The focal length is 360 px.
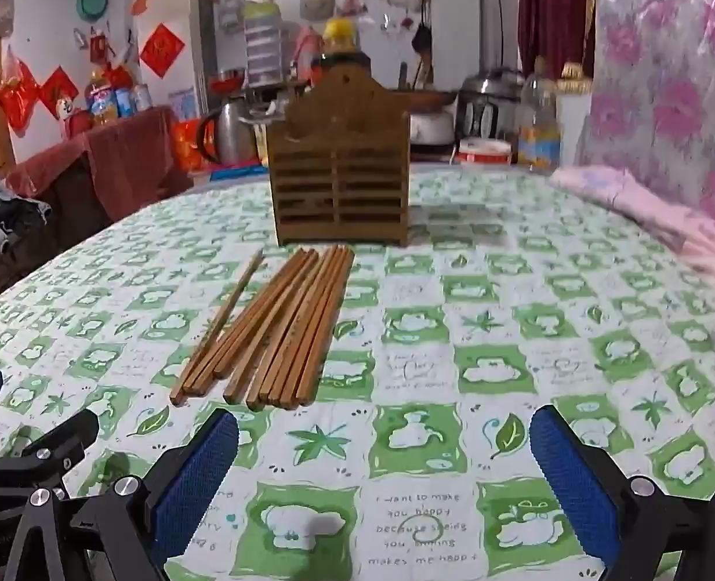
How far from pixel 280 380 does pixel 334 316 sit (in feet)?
0.25

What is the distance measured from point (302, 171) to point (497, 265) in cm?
21.4

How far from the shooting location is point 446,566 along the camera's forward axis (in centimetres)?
9.7

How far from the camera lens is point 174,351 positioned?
0.737ft

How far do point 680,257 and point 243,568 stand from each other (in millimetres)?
524

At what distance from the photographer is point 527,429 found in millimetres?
150

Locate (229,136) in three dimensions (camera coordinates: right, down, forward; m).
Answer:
(-0.438, -0.523, 1.079)

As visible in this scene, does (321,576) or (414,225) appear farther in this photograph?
(414,225)

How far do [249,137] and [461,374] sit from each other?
115.8 cm

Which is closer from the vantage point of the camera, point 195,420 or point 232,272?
point 195,420

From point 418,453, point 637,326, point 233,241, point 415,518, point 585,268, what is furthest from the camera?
point 233,241

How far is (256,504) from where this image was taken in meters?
0.12

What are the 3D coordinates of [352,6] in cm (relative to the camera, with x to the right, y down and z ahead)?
(-7.8, -198.9, 190.7)

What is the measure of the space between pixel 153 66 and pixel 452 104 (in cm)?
236.2

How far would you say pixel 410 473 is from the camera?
5.36 inches

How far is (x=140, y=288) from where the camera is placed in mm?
318

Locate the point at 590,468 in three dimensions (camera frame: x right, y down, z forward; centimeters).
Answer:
(5.6, 4.2, 6.4)

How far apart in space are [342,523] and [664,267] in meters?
0.42

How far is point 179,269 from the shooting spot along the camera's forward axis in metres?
0.35

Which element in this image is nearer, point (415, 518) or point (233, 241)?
point (415, 518)

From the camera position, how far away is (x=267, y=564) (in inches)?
3.93

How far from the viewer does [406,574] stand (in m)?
0.10

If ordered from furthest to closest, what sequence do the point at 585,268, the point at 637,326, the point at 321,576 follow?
the point at 585,268, the point at 637,326, the point at 321,576
